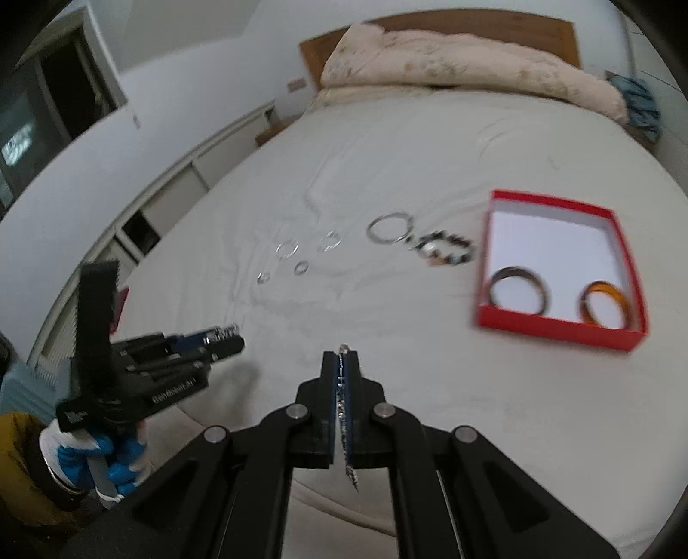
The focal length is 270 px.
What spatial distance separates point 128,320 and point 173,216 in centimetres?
105.2

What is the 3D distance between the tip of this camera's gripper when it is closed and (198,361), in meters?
0.135

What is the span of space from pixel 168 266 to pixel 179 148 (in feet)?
3.548

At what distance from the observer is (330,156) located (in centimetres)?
64.7

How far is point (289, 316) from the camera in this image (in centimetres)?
31.9

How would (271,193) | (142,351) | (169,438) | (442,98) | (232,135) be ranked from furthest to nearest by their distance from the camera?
(232,135) → (442,98) → (271,193) → (169,438) → (142,351)

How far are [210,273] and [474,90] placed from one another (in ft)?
4.211

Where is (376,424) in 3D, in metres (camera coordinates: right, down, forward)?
(0.010, 0.041, 0.073)

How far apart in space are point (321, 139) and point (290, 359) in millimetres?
794

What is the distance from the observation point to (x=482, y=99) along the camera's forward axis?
73.6 cm

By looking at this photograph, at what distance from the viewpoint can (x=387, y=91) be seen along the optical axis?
102.6 centimetres

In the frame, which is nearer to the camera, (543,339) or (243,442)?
(243,442)

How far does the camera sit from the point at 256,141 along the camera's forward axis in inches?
65.62

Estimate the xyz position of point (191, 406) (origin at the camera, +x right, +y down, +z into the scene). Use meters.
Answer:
(-0.191, 0.149, 0.272)

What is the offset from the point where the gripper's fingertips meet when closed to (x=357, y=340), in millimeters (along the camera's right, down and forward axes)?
(15, 16, 138)

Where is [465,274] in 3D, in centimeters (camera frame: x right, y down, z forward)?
(14.0, -1.8, 27.6)

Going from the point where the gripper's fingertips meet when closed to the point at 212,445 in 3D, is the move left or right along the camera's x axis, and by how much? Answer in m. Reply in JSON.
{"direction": "left", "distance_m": 0.037}

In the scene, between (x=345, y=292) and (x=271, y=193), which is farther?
(x=271, y=193)

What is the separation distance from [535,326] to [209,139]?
70.50 inches

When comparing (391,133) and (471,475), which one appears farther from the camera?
(391,133)

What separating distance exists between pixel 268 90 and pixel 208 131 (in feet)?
2.251

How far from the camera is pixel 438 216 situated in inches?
13.86

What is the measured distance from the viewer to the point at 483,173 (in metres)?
0.393

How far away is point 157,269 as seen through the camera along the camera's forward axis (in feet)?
1.924

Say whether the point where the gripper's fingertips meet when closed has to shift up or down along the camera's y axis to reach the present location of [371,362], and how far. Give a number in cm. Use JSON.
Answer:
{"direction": "down", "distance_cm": 3.3}

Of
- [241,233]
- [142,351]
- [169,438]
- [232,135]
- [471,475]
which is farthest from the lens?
[232,135]

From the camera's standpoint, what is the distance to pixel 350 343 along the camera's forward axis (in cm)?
26.8
